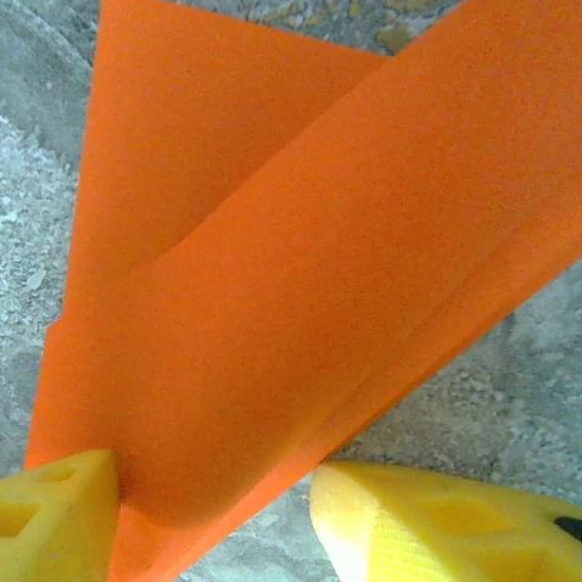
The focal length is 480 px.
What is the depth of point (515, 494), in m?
0.070
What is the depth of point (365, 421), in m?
0.081
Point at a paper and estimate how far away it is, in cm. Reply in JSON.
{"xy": [262, 314], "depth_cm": 7.7}
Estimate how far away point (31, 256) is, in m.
0.093
